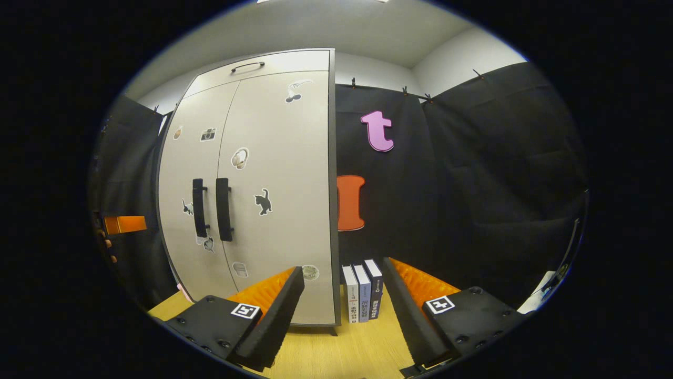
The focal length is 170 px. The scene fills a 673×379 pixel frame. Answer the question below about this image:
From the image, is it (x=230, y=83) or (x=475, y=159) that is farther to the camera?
(x=475, y=159)

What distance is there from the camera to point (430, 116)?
926 mm

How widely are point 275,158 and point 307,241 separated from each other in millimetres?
212

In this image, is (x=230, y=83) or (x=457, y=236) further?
(x=457, y=236)

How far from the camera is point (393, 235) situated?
0.886m

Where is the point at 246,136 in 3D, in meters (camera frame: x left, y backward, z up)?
(0.202, -0.317, 0.146)

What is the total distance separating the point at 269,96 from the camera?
0.330 m

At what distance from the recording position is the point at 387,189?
2.945 ft

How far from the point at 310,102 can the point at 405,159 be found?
72.8 centimetres

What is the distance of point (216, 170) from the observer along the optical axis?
11.93 inches

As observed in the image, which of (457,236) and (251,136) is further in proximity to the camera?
(457,236)

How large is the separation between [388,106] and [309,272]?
1.108 meters

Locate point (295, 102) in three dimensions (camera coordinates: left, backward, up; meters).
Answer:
(0.102, -0.344, 0.251)

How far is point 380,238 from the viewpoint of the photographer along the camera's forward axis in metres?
0.885

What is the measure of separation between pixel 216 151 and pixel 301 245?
310 mm

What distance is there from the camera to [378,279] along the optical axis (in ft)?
1.610

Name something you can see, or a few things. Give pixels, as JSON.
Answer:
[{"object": "light wooden desk", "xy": [337, 352]}]

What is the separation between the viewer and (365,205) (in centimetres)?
89.2
